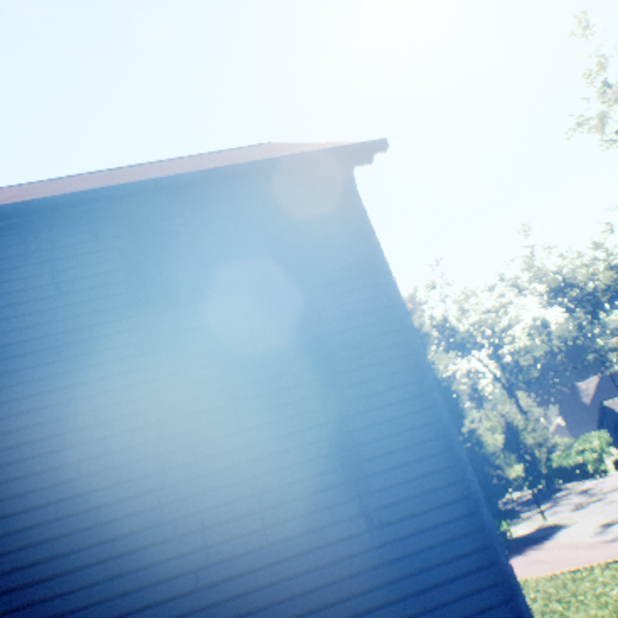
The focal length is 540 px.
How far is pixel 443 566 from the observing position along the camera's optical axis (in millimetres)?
6156

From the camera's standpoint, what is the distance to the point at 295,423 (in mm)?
6460

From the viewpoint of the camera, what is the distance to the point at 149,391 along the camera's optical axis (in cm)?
635

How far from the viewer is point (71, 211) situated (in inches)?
270

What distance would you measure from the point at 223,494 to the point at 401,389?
2386 millimetres

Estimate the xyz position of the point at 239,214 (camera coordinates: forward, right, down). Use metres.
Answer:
(7.37, -0.98, -1.34)

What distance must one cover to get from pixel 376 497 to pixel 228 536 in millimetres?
1643

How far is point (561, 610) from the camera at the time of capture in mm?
9616

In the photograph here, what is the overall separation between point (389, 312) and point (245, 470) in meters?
2.64

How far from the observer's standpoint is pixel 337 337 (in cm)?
691

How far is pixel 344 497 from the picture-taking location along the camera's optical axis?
6.25 metres

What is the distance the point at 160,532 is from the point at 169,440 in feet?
2.96

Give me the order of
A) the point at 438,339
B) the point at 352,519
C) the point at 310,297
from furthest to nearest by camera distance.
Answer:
1. the point at 438,339
2. the point at 310,297
3. the point at 352,519

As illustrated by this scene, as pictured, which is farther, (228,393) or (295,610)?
(228,393)

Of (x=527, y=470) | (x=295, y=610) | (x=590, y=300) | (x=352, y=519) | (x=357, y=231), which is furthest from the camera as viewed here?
(x=590, y=300)

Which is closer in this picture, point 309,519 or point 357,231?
point 309,519

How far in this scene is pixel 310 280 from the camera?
282 inches

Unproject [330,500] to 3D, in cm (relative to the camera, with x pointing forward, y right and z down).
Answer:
(622, 21, 203)

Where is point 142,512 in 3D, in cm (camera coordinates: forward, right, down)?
(591, -176, 208)

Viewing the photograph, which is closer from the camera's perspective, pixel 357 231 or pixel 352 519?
pixel 352 519

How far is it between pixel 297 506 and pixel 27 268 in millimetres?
4336

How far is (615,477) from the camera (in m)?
41.8

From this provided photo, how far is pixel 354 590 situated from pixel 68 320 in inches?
171
